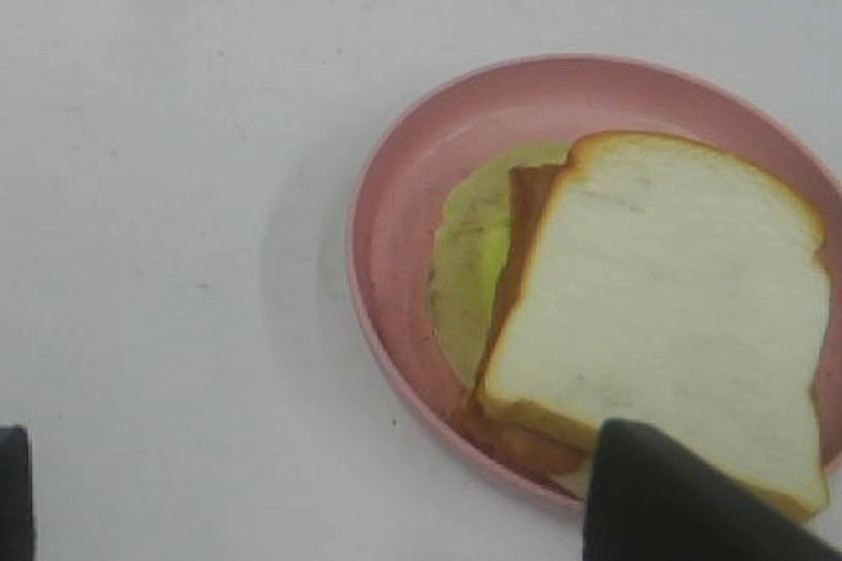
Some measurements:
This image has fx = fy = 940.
Query: Figure out the distance from the fingertips to the pink plate near (558, 97). [centimetres] Reply in plain English.
Result: Straight-line range from the fingertips to the pink plate near (558, 97): 34.4 cm.
